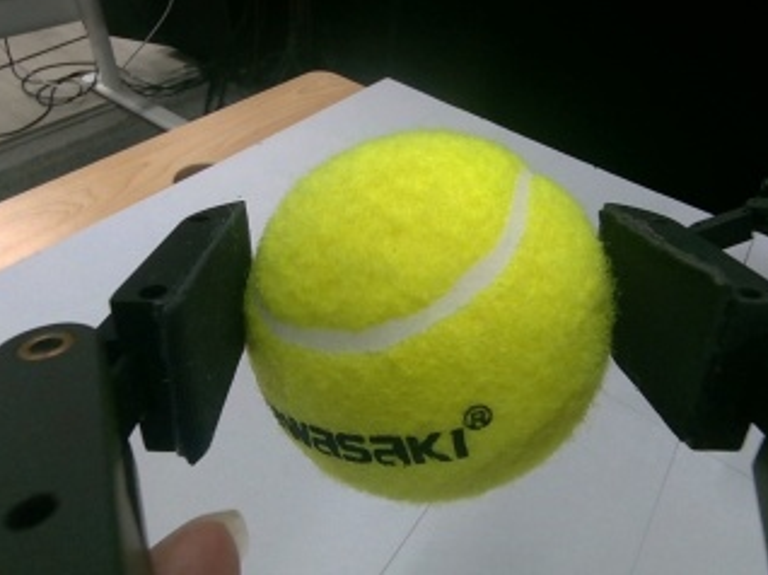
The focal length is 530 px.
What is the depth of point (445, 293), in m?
0.065
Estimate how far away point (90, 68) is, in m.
1.995
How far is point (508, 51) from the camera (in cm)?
121.0
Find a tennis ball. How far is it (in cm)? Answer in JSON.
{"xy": [428, 288], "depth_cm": 6.5}
